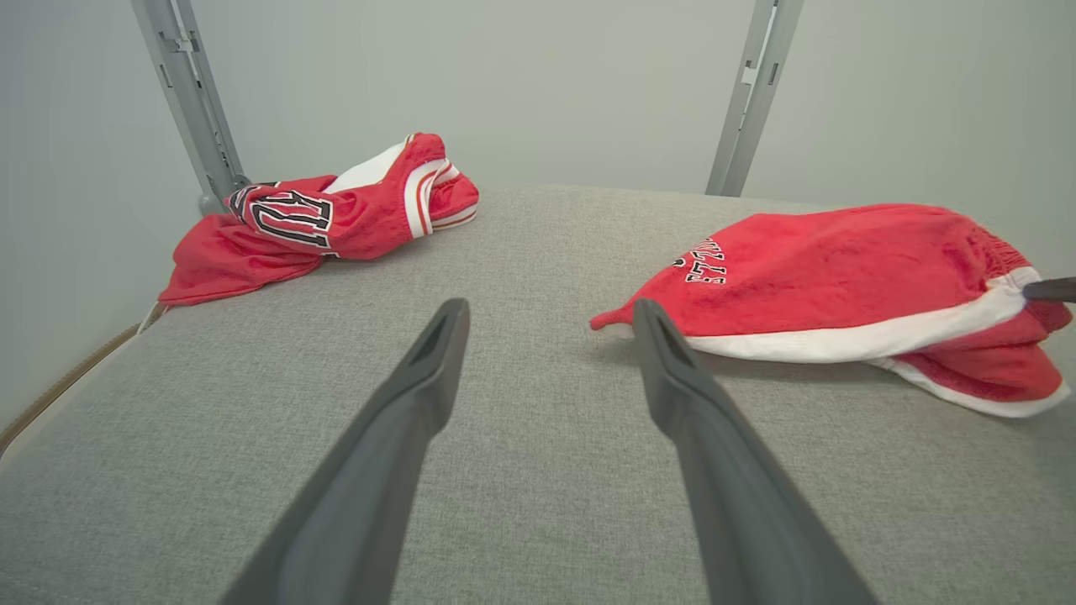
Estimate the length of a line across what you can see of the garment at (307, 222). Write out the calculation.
True span: about 25.4 cm
Edge pixels: (176, 263), (462, 175)
Span in the image = sqrt((462 - 176)^2 + (263 - 175)^2) = 299 px
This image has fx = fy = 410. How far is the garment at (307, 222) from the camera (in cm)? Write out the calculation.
Depth = focal length * true span / span in the image = 410 * 25.4 / 299 = 34.8 cm
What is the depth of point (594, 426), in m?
0.23
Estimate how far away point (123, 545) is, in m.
0.18
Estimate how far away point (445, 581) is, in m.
0.18
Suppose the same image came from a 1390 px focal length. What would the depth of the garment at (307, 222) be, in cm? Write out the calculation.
Depth = focal length * true span / span in the image = 1390 * 25.4 / 299 = 118.1 cm
